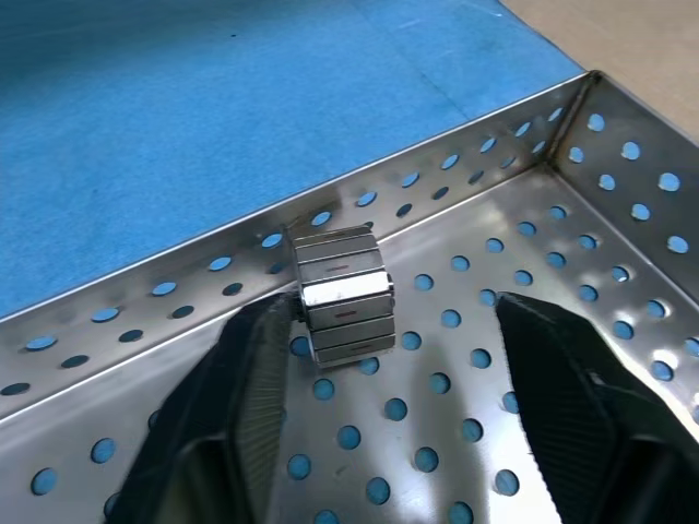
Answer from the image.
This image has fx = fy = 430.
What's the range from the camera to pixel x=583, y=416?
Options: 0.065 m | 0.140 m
0.065 m
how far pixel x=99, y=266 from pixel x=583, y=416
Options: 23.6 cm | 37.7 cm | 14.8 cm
14.8 cm
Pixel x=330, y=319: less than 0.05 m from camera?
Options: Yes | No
No
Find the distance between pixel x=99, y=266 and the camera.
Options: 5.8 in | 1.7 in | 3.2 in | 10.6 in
5.8 in
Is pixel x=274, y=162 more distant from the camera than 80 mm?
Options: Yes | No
Yes
